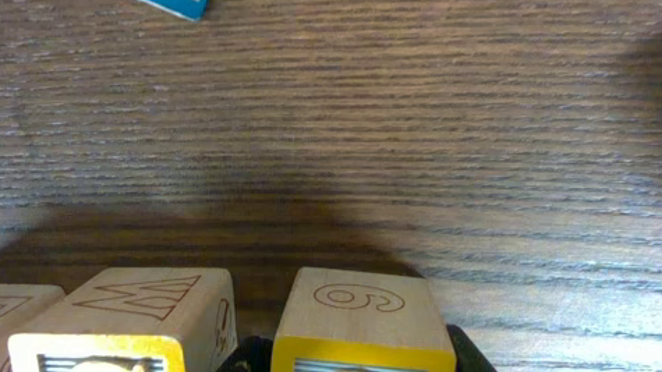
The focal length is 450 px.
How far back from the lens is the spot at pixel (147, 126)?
10.1 centimetres

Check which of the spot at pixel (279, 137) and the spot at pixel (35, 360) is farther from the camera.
the spot at pixel (279, 137)

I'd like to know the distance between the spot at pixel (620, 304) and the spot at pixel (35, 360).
12.0 centimetres

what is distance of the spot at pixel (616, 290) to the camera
10.0 centimetres

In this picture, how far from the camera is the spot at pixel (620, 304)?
10.0 centimetres

